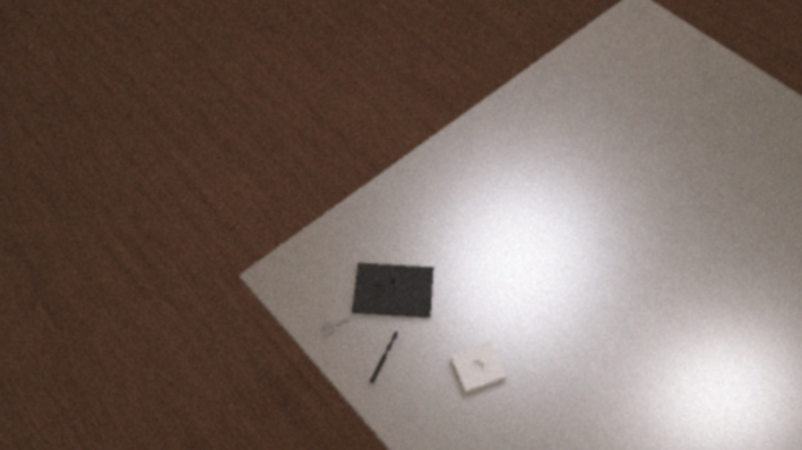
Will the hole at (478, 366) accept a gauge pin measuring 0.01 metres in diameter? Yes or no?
yes
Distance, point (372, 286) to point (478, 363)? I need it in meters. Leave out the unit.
0.22
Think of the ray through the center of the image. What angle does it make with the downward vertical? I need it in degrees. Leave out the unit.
32
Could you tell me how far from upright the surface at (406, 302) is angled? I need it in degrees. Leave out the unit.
90
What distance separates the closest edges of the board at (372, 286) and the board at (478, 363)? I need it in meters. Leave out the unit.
0.08
